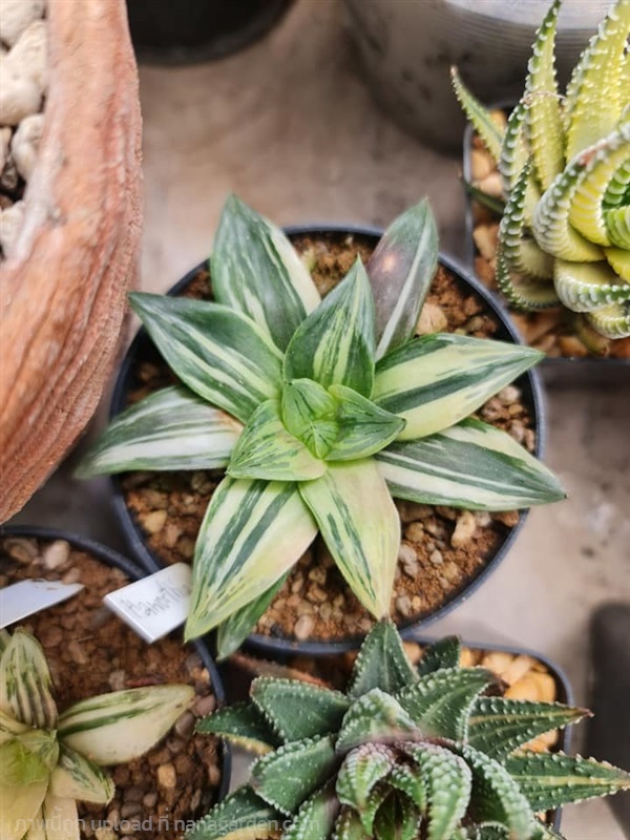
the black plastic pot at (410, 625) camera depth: 248 millimetres
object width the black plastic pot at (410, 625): 92 millimetres
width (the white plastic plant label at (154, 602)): 15 millimetres
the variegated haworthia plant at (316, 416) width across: 92 millimetres
